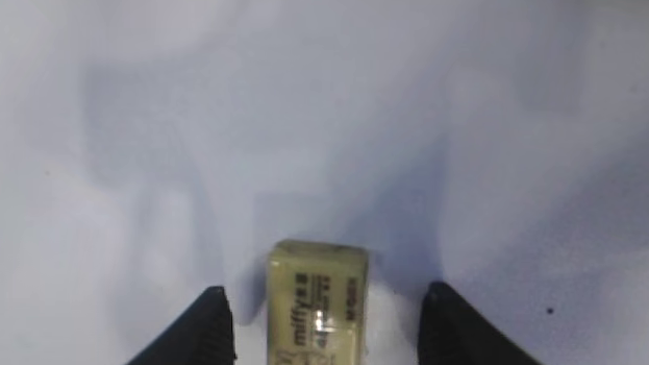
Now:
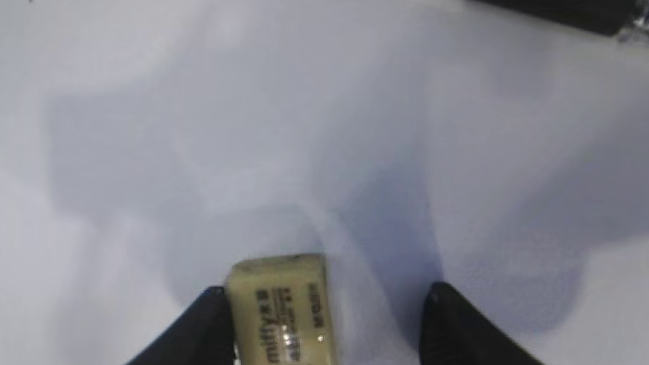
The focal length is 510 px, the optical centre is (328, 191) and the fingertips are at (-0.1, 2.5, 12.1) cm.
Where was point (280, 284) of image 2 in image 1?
[321, 272]
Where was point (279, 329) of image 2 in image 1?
[311, 314]
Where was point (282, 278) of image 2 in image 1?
[324, 267]
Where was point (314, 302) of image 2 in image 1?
[350, 296]
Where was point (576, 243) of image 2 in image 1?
out of view
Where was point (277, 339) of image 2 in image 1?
[307, 323]
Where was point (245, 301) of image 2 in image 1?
[283, 282]
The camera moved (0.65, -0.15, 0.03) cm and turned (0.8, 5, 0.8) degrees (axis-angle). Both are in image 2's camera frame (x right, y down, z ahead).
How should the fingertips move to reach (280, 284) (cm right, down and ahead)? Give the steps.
In image 1: (321, 272)
Lens distortion: small
Without the rotation = (321, 272) rotated by (-0.8, -5, -0.8) degrees = (277, 280)
Disparity in y = 280 - 284 = -4 px, too small to triangulate
Depth ≈ 11.2 cm
Right of the camera = (x - centre x) × depth / focal length = (280 - 328) × 11.2 / 510 = -1.1 cm
Down from the camera = (y - centre y) × depth / focal length = (284 - 191) × 11.2 / 510 = 2.0 cm
From the fingertips = (right, down, depth) - fingertips = (-1.1, 2.0, 11.2) - (-0.1, 2.5, 12.1) = (-1.0, -0.5, -0.9) cm
Would closing now pinch that exact spot? yes
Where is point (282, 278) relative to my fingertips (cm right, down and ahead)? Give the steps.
In image 1: (324, 267)
Lens distortion: small
Without the rotation = (324, 267) rotated by (-0.8, -5, -0.8) degrees = (280, 275)
Disparity in y = 275 - 278 = -3 px, too small to triangulate
Depth ≈ 11.2 cm
Right of the camera = (x - centre x) × depth / focal length = (282 - 328) × 11.2 / 510 = -1.0 cm
Down from the camera = (y - centre y) × depth / focal length = (278 - 191) × 11.2 / 510 = 1.9 cm
From the fingertips = (right, down, depth) - fingertips = (-1.0, 1.9, 11.2) - (-0.1, 2.5, 12.1) = (-0.9, -0.6, -0.9) cm
Would closing now pinch that exact spot? yes
